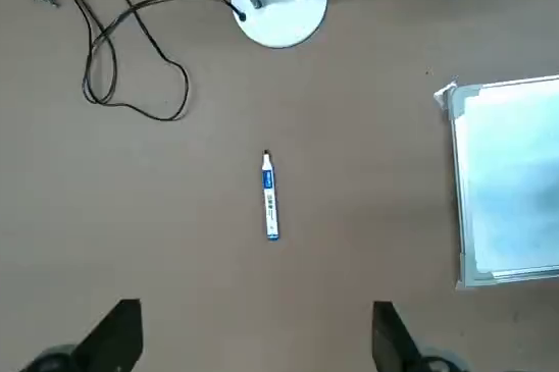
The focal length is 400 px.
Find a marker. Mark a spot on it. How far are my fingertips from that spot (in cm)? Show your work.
Where the fingertips would meet: pixel (259, 307), depth: about 15.6 cm
Marker: pixel (268, 168), depth: about 59.4 cm
Ahead = object depth - fingertip depth = 59.4 - 15.6 = 43.8 cm
Right of the fingertips: about -0.9 cm
Down from the fingertips: about -6.6 cm
Distance = sqrt(ahead^2 + right^2 + down^2) = sqrt(43.8^2 + (-0.9)^2 + (-6.6)^2) = 44.3 cm
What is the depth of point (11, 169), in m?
0.626
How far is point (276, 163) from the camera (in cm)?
60.0
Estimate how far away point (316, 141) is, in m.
0.594
